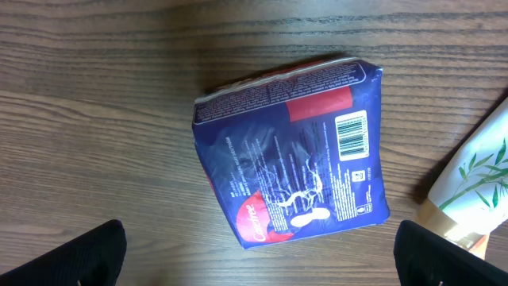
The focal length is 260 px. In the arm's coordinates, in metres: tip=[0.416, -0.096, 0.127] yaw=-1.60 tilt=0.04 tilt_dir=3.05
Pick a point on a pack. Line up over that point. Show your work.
Pack: at (286, 125)
Where the gripper would land: (254, 140)
Gap right in the image ≈ 0.020 m
Gap up in the image ≈ 0.011 m
Image right, in the arm's axes = (cos(yaw), sin(yaw)) = (cos(-1.60), sin(-1.60)) = (-0.029, -1.000)
Image up, in the arm's axes = (-sin(yaw), cos(yaw)) = (1.000, -0.029)
Move = gap right × image right + gap up × image up = 0.020 × (-0.029, -1.000) + 0.011 × (1.000, -0.029) = (0.010, -0.020) m
Goal = tip + move = (0.416, -0.096) + (0.010, -0.020) = (0.426, -0.116) m
Length of the move = √(0.010² + (-0.020)²) = 0.022 m
Lined up to begin with (within 0.02 m)? 0.022 ≥ 0.02, so no
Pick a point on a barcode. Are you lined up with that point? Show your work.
Barcode: at (350, 122)
Where the gripper would land: (254, 140)
Gap right in the image ≈ 0.058 m
Gap up in the image ≈ 0.014 m
Image right, in the arm's axes = (cos(yaw), sin(yaw)) = (cos(-1.60), sin(-1.60)) = (-0.029, -1.000)
Image up, in the arm's axes = (-sin(yaw), cos(yaw)) = (1.000, -0.029)
Move = gap right × image right + gap up × image up = 0.058 × (-0.029, -1.000) + 0.014 × (1.000, -0.029) = (0.012, -0.058) m
Goal = tip + move = (0.416, -0.096) + (0.012, -0.058) = (0.428, -0.154) m
Length of the move = √(0.012² + (-0.058)²) = 0.059 m
Lined up (within 0.02 m)? 0.059 ≥ 0.02, so no
